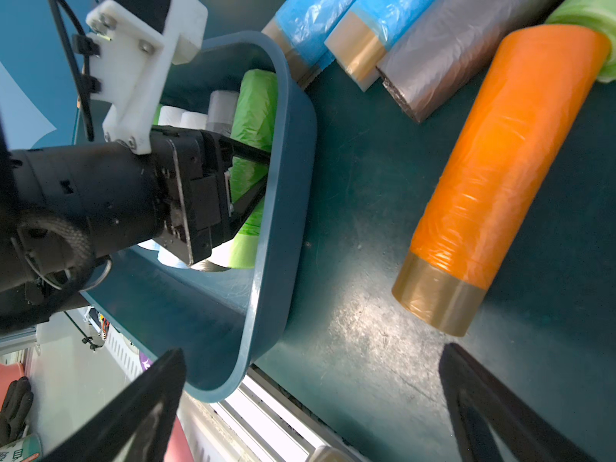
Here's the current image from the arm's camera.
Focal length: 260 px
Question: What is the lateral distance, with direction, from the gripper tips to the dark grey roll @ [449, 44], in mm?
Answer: Right 76 millimetres.

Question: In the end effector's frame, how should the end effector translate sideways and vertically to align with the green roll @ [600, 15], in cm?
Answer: Right 12.3 centimetres and up 11.2 centimetres.

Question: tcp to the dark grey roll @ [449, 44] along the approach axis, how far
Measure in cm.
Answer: 10.7 centimetres.

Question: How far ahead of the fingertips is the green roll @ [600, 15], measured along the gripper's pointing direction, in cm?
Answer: 7.4 centimetres.

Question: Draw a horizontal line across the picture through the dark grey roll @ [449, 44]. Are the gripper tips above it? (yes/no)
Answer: No.

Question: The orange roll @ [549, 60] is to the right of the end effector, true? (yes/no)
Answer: Yes.

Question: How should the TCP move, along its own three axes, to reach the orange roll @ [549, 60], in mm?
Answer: Right 109 millimetres, up 96 millimetres and forward 76 millimetres.

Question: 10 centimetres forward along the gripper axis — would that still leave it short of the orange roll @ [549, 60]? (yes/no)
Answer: No.

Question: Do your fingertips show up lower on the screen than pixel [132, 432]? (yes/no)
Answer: No.

